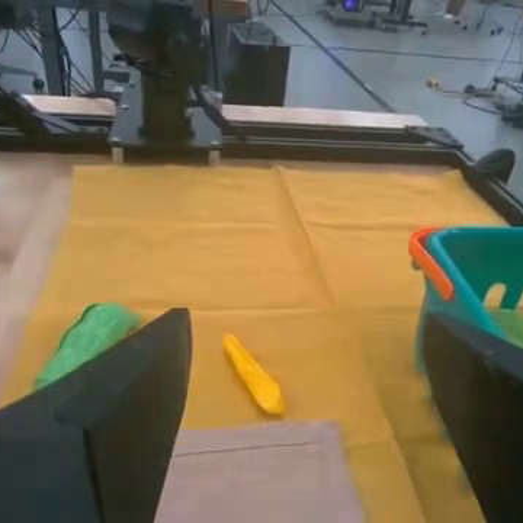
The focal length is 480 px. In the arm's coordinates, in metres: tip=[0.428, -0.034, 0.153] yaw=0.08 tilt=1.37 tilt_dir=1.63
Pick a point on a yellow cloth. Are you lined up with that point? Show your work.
Yellow cloth: pixel (266, 247)
Where the gripper would land if lowered straight down: below the image
Error right in the image: about 0.002 m
Error up in the image: about 0.274 m
Image right, in the arm's axes = (cos(yaw), sin(yaw)) = (cos(0.08), sin(0.08)) = (0.997, 0.080)
Image up, in the arm's axes = (-sin(yaw), cos(yaw)) = (-0.080, 0.997)
Move = error right * image right + error up * image up = 0.002 * (0.997, 0.080) + 0.274 * (-0.080, 0.997) = (-0.020, 0.273) m
Target = tip + move = (0.428, -0.034) + (-0.020, 0.273) = (0.408, 0.239) m
Length of the move = sqrt((-0.020)^2 + 0.273^2) = 0.274 m
Lined up (within 0.02 m)? 0.274 >= 0.02, so no
